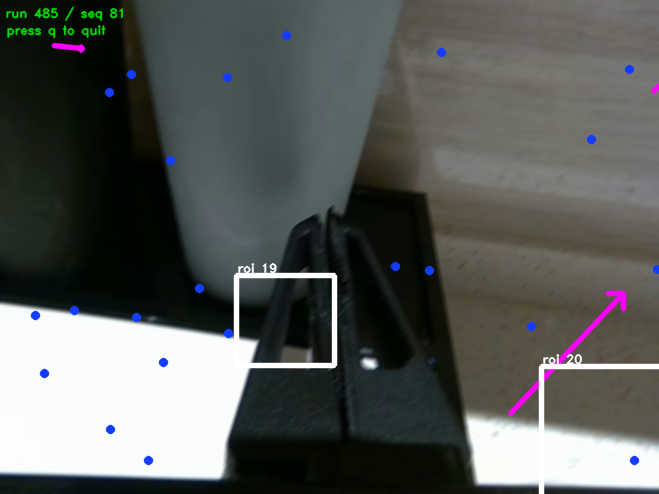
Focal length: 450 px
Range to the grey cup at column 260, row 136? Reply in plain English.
That's 11.8 centimeters.
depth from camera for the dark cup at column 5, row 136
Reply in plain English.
11.6 centimeters, roughly.
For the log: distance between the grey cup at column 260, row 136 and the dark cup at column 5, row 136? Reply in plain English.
Around 7.2 centimeters, point to point.
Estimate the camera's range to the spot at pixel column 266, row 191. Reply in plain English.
I'd estimate 13.1 centimeters.
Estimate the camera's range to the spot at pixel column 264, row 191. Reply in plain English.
I'd estimate 13.1 centimeters.
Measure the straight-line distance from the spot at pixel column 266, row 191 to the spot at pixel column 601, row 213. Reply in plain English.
approx 19.8 centimeters
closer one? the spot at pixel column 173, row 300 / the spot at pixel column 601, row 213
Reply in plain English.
The spot at pixel column 173, row 300 is in front.
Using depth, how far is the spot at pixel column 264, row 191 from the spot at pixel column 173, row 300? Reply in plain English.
Best guess: 5.9 centimeters.
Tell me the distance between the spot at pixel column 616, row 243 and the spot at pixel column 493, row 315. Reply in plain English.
7.6 centimeters or so.
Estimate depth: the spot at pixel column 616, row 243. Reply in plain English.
25.7 centimeters.
